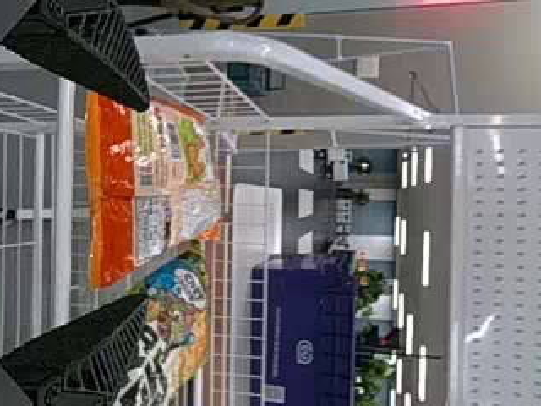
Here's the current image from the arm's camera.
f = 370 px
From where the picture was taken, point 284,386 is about 113.9cm away.
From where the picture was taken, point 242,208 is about 113.7cm away.
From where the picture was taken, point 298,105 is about 216.3cm away.
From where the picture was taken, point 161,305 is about 36.2cm away.
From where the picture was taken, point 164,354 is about 36.4cm away.
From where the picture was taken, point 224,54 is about 26.5cm away.
